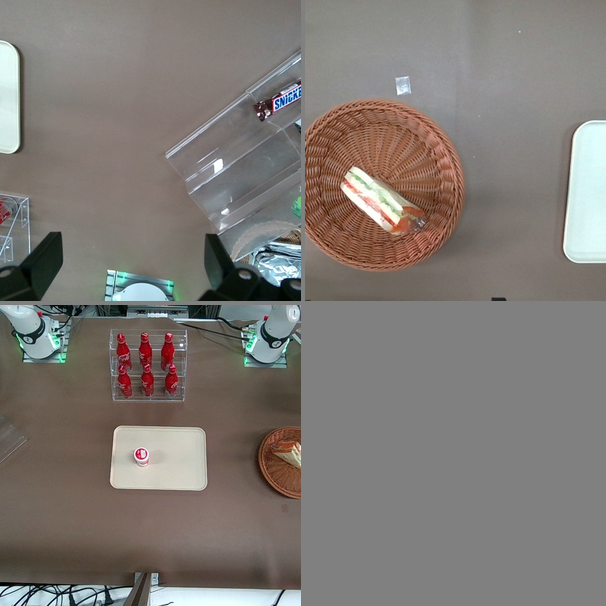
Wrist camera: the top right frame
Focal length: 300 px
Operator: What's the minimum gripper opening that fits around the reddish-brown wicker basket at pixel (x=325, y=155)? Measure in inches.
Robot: 11.6 in
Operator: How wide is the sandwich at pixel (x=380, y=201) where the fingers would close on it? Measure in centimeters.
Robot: 5.4 cm
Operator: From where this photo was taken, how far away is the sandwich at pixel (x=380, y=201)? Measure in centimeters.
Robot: 46.4 cm
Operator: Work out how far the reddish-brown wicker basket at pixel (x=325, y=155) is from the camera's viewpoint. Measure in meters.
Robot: 0.540 m
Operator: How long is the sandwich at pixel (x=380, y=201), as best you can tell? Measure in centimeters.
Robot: 16.4 cm
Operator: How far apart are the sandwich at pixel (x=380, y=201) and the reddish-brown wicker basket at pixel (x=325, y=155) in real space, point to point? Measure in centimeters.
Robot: 15.4 cm
